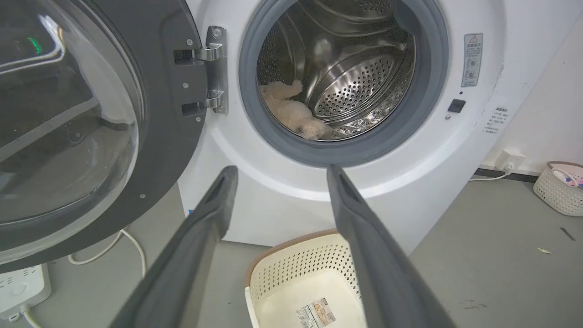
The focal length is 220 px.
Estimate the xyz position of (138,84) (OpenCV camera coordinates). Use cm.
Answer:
(-20.0, -11.7, 29.4)

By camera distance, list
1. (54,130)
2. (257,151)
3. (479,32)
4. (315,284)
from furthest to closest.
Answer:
(315,284)
(257,151)
(479,32)
(54,130)

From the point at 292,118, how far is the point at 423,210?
0.389 m

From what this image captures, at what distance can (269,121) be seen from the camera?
1.526ft

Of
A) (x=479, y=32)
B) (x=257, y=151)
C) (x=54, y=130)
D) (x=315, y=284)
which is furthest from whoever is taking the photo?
(x=315, y=284)

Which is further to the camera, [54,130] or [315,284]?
[315,284]

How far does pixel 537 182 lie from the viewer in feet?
3.415

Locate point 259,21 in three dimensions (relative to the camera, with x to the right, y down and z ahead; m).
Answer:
(-0.047, -0.235, 0.346)

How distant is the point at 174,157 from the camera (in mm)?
379

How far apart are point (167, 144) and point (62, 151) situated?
127mm

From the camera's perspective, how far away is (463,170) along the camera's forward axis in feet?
1.486

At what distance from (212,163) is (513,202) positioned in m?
1.257

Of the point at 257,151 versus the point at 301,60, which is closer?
the point at 257,151

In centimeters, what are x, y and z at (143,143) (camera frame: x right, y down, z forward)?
(-21.9, -4.4, 33.3)

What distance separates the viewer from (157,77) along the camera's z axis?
0.997 ft

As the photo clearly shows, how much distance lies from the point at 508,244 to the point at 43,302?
4.653 ft

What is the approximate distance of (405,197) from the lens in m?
0.507

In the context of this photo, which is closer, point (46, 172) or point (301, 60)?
point (46, 172)

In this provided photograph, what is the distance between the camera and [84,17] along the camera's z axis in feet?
0.749

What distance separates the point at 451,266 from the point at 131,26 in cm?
96.8

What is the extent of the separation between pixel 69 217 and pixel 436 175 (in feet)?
2.038

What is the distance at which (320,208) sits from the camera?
54.4cm

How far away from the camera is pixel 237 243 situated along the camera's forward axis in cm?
67.3
